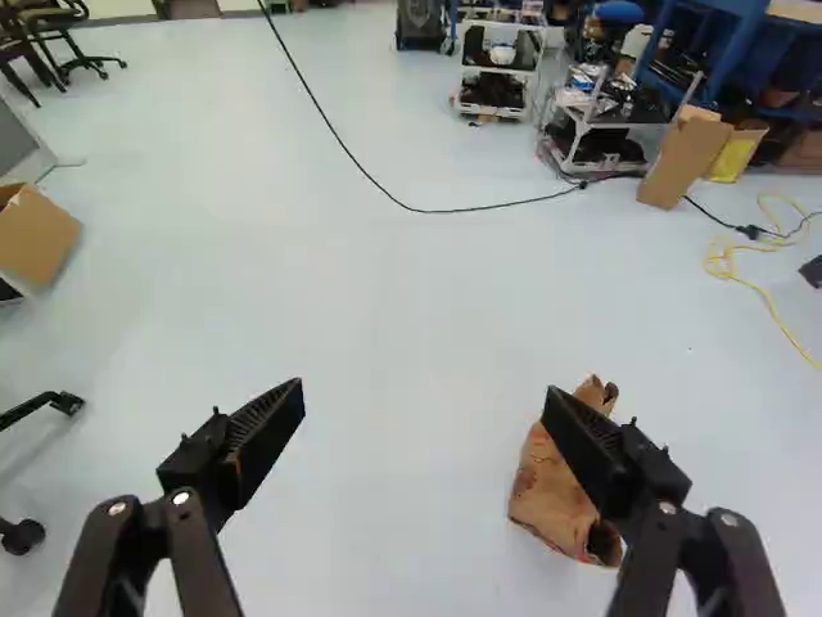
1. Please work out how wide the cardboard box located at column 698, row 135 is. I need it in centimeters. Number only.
27
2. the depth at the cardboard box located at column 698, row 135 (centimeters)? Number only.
150
